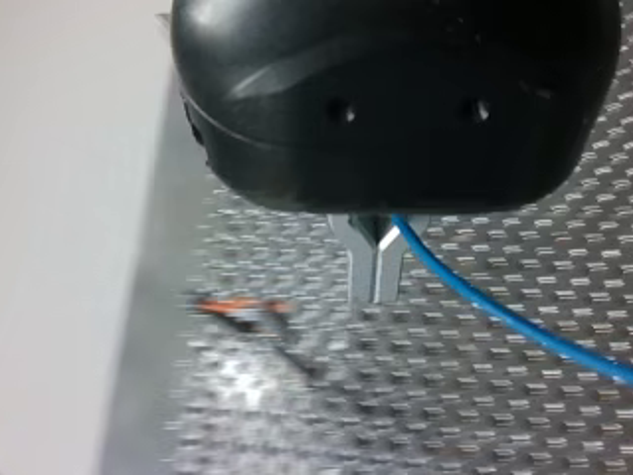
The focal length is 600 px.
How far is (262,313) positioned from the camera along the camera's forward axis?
15.94 inches

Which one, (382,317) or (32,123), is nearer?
(382,317)

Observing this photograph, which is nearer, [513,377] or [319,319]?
[513,377]

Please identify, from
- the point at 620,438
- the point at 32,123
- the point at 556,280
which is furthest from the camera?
the point at 32,123

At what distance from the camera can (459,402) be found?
0.363 meters

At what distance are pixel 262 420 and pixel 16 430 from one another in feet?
0.551

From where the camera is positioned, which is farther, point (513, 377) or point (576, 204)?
point (576, 204)

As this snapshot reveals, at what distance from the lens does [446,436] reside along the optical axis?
14.07 inches

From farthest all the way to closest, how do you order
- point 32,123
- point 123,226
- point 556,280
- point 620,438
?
1. point 32,123
2. point 123,226
3. point 556,280
4. point 620,438

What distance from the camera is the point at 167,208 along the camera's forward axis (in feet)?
1.470

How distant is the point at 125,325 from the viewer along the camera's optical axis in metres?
0.419

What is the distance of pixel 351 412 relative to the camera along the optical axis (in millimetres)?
372

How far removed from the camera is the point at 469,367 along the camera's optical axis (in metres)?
0.369

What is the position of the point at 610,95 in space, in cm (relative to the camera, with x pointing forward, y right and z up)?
(42.5, 20.7, 9.9)

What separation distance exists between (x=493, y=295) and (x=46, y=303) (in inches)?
12.27

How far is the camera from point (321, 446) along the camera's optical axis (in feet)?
1.205

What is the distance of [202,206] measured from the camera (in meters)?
0.444

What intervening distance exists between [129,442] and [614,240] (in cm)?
33.7

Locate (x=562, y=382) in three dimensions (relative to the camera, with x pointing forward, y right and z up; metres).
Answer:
(0.358, 0.147, -0.087)

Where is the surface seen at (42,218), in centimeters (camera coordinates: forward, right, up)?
(46.3, -20.8, 1.4)

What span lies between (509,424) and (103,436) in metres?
0.256

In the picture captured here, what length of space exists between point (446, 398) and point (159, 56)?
35.3cm

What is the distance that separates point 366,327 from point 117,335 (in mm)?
172
